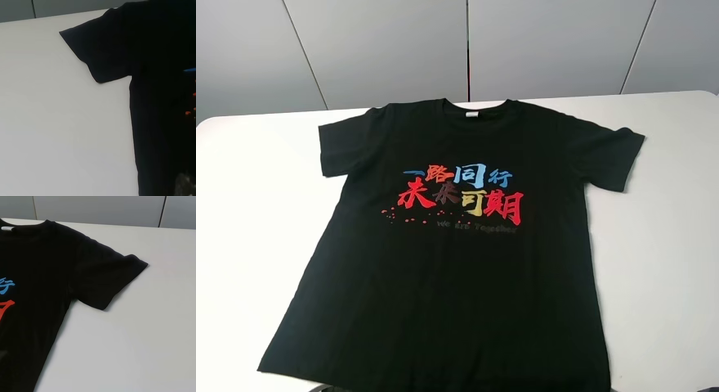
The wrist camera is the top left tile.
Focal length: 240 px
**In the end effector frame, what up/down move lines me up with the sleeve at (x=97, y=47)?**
Move 8 mm up.

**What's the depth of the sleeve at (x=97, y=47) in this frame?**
It's about 474 mm away.

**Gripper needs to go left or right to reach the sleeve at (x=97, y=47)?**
My answer: right.

